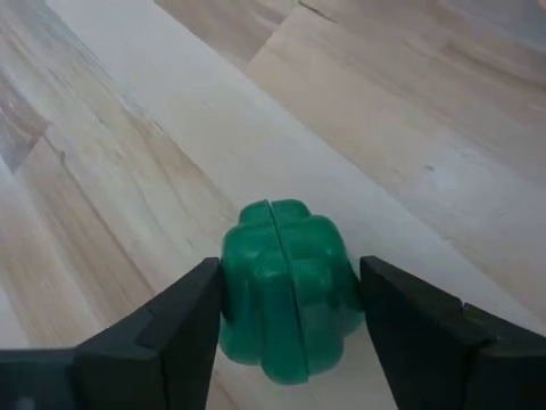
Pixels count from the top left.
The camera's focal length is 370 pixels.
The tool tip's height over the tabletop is 31 millimeters.
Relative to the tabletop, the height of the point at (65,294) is 0 millimeters.
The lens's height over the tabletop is 137 millimeters.
